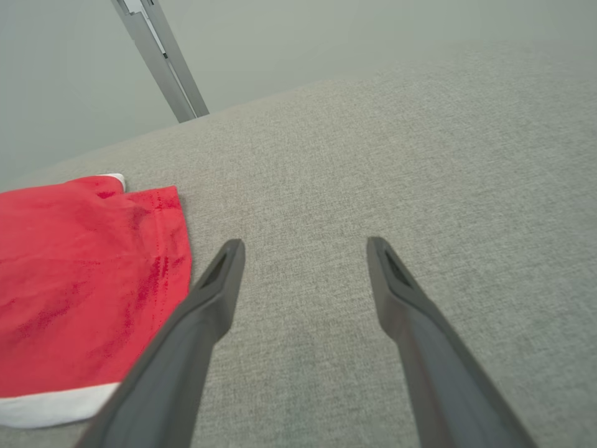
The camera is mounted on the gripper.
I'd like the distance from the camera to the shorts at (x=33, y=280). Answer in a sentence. The estimated depth of the shorts at (x=33, y=280) from the camera is 16.0 cm.
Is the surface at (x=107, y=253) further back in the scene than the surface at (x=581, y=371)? Yes.
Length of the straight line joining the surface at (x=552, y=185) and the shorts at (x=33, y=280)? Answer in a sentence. The distance from the surface at (x=552, y=185) to the shorts at (x=33, y=280) is 28.8 cm.
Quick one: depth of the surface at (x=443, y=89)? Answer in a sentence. Judging by eye, the surface at (x=443, y=89) is 26.4 cm from the camera.
